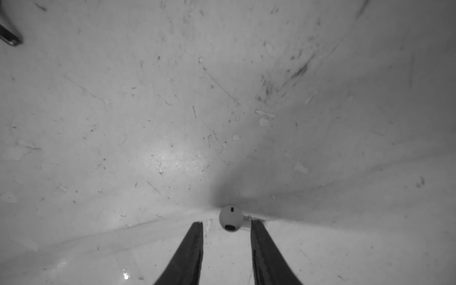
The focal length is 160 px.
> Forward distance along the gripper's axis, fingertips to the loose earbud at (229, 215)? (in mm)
11 mm
